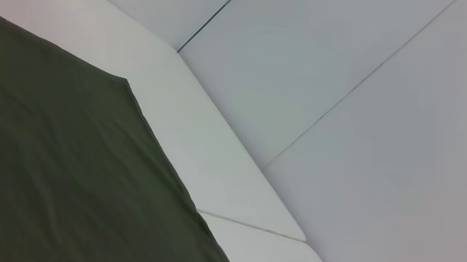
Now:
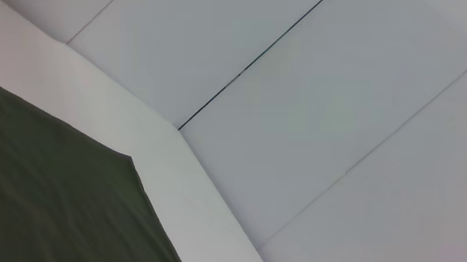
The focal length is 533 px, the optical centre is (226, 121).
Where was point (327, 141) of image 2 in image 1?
[332, 58]
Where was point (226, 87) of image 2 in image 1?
[225, 5]
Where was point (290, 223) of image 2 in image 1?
[294, 144]
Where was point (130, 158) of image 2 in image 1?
[126, 80]
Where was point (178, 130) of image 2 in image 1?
[177, 52]
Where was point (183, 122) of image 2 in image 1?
[181, 43]
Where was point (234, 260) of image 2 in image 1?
[238, 181]
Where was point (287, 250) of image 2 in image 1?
[291, 169]
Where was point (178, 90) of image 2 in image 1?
[175, 10]
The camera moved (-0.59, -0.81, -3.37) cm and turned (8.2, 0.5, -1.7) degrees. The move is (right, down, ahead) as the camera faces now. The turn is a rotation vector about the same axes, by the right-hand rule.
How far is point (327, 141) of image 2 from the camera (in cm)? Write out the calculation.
Match in image 1: (332, 58)
Lens distortion: small
Without the rotation = (332, 58) rotated by (-8.2, -0.5, 1.7) degrees = (327, 138)
Shift in y = 138 - 141 = -3 px, too small to triangulate
Depth ~ 110.2 cm
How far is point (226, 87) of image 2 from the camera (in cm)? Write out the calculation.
Match in image 1: (225, 5)
Lens distortion: small
Without the rotation = (225, 5) rotated by (-8.2, -0.5, 1.7) degrees = (223, 83)
Shift in y = 83 - 87 = -4 px, too small to triangulate
Depth ~ 130.5 cm
